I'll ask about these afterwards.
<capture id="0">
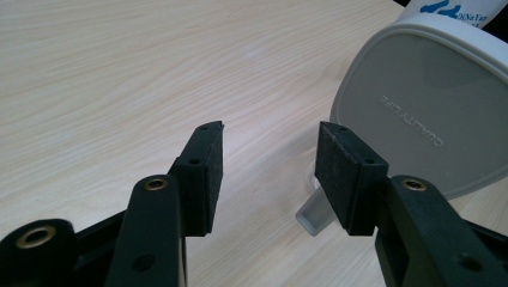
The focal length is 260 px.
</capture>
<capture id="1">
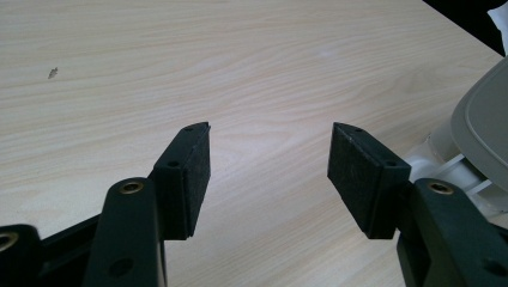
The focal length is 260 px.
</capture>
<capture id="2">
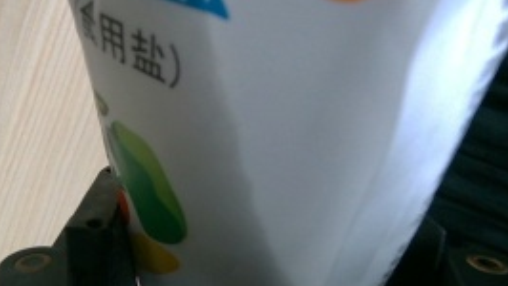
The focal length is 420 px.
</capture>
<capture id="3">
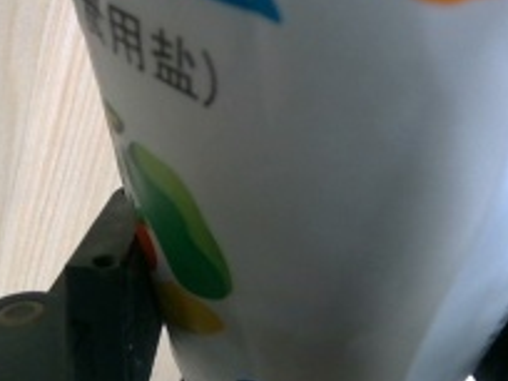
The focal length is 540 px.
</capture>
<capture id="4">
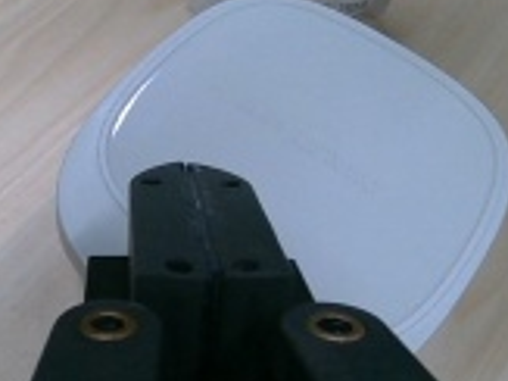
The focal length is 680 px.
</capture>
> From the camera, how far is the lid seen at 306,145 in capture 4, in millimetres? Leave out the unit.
124
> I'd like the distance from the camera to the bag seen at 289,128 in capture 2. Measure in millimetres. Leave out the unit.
53
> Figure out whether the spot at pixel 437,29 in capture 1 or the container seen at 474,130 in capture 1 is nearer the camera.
container seen at 474,130 in capture 1
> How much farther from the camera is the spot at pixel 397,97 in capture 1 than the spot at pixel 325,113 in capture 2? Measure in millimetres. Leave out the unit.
285
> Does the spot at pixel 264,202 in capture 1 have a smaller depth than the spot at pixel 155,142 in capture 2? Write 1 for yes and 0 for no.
0
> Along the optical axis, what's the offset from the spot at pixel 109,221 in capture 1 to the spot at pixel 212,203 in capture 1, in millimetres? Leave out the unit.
145
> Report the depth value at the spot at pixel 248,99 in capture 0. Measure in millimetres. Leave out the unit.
304
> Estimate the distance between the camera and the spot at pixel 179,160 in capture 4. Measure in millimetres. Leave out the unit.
119
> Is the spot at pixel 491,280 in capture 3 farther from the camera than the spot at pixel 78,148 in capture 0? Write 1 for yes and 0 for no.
0
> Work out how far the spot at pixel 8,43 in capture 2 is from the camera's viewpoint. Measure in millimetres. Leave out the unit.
195
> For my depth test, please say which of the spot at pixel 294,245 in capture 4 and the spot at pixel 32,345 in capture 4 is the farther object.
spot at pixel 32,345 in capture 4
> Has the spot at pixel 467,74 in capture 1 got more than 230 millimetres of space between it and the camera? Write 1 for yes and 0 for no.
1
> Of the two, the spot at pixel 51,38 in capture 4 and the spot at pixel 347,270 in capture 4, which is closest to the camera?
spot at pixel 347,270 in capture 4
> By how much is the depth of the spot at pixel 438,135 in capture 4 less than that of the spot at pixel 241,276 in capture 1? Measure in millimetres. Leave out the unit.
51
